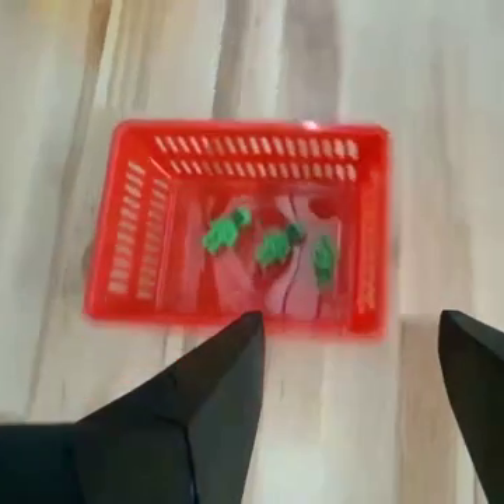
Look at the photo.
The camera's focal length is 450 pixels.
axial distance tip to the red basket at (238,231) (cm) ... 17.7
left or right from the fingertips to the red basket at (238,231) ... left
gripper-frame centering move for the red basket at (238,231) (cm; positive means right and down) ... -6.0, 3.4
